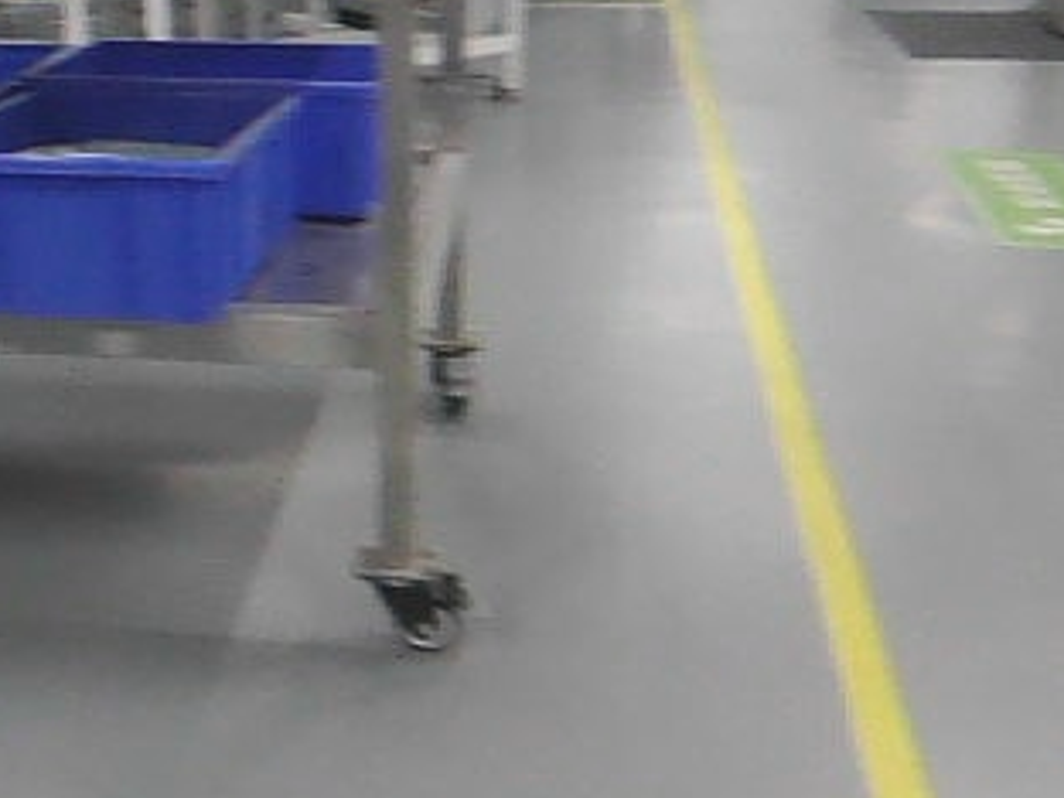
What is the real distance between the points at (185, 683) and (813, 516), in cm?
90.1
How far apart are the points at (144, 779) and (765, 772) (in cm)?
62.4
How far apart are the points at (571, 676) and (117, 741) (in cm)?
50.1
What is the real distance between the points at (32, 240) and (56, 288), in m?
0.06
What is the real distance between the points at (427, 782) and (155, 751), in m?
0.29
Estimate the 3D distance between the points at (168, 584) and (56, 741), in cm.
35.5
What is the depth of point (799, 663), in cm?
188.4
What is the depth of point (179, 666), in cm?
187.6
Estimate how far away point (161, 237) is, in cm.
168.3
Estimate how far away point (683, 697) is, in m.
1.84
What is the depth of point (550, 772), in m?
1.68
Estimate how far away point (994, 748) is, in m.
1.70
